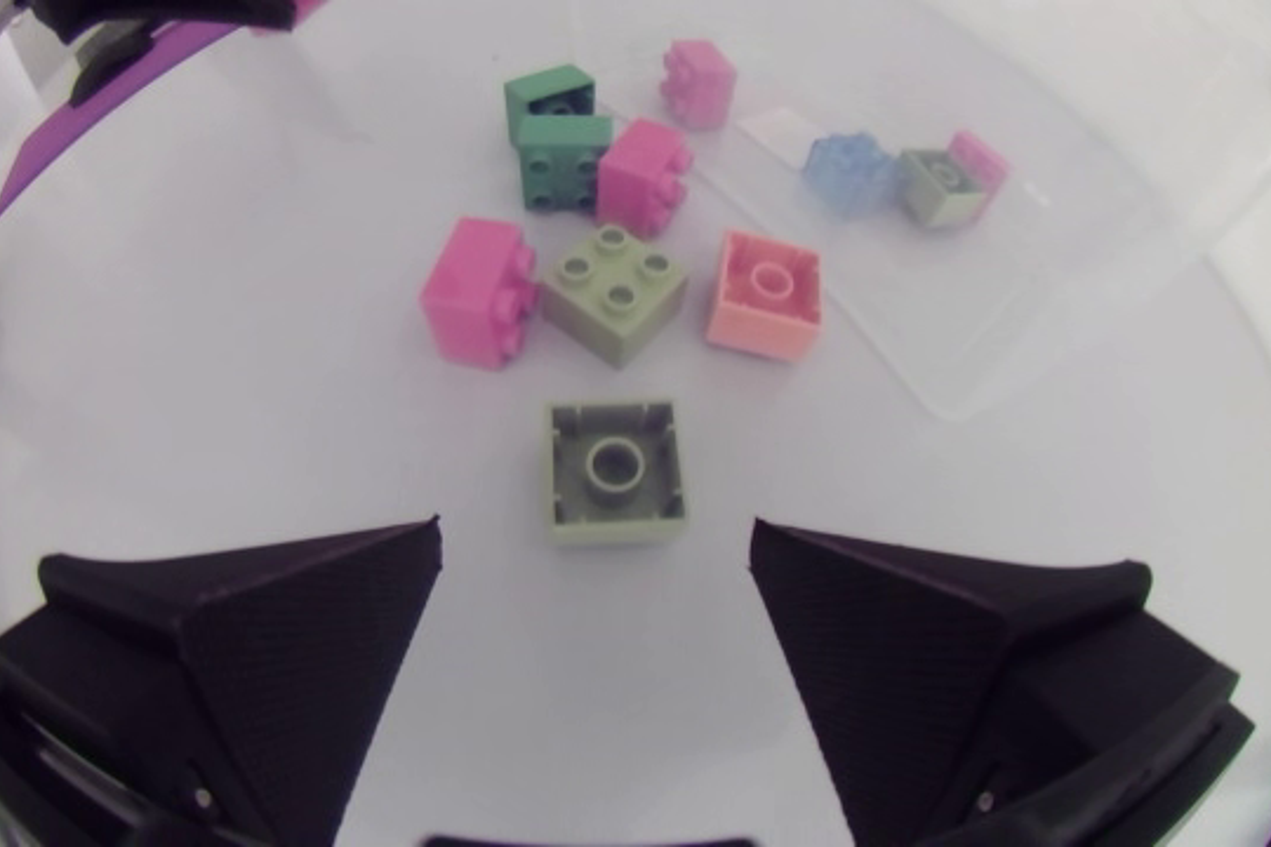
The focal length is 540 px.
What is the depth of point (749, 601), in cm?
12.8
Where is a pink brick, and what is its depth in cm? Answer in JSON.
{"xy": [478, 295], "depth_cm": 13.3}
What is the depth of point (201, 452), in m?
0.141
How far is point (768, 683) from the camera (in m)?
0.118
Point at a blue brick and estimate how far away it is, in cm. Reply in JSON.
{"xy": [850, 172], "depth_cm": 18.1}
